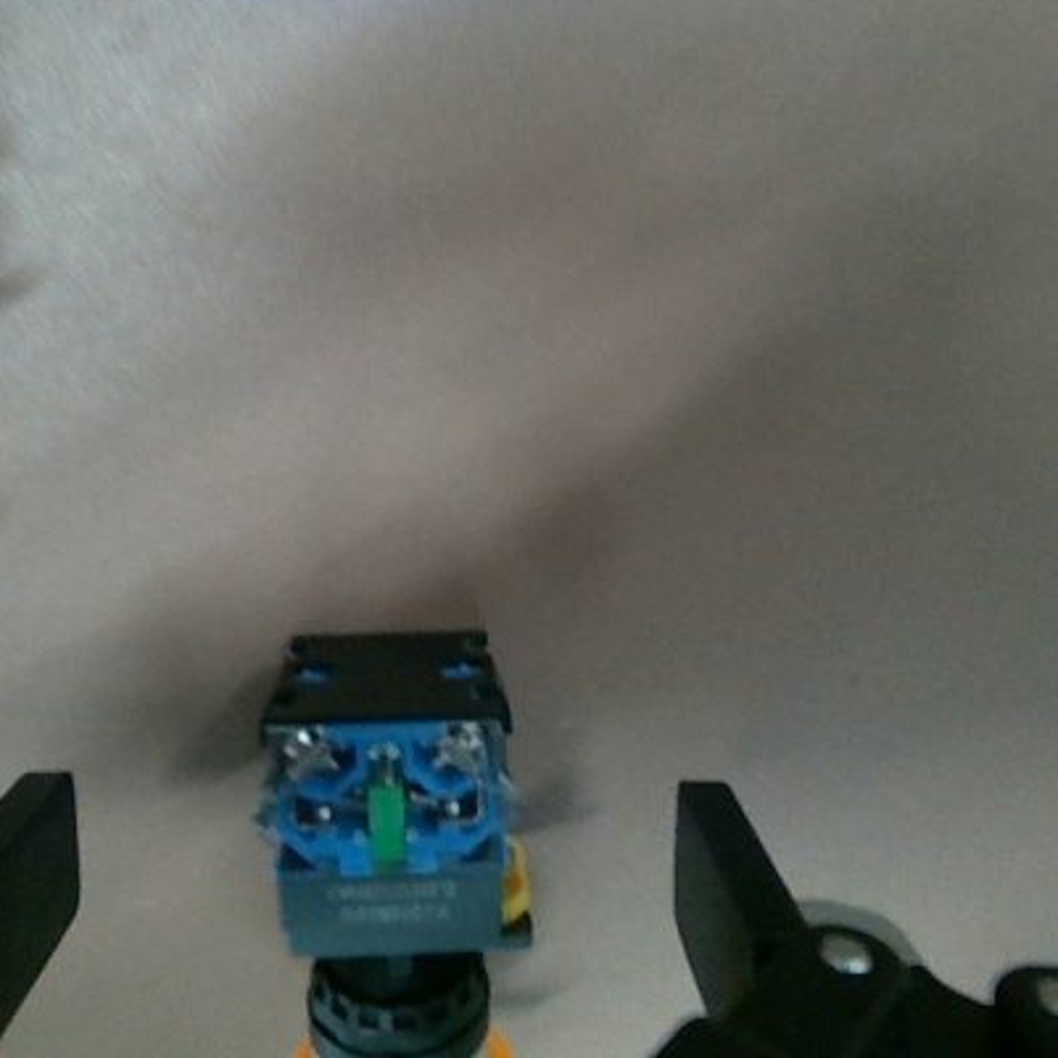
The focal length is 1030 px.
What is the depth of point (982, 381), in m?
0.16
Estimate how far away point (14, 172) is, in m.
0.15
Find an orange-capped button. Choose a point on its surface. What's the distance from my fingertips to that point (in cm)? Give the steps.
Where the fingertips would meet: pixel (385, 800), depth ≈ 16.4 cm
Orange-capped button: pixel (389, 824), depth ≈ 14.3 cm
Forward = object depth - fingertip depth = 14.3 - 16.4 = -2.1 cm
Right of the fingertips ≈ 0.2 cm
Down from the fingertips ≈ -0.4 cm
Straight-line distance = √(forward² + right² + down²) = √((-2.1)² + 0.2² + (-0.4)²) = 2.1 cm
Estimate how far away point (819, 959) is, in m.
0.10
